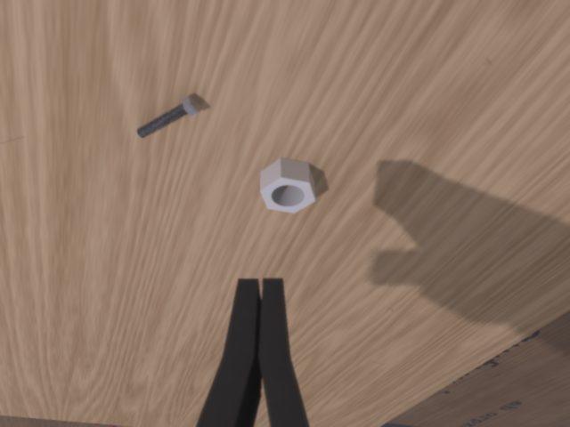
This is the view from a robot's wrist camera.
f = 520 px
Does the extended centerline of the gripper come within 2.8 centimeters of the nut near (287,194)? no
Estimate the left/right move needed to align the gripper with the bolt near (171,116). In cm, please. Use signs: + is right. -3.4
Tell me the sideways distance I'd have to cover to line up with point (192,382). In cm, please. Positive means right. -6.3
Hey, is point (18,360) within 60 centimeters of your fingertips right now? yes
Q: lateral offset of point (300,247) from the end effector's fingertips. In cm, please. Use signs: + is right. 1.2
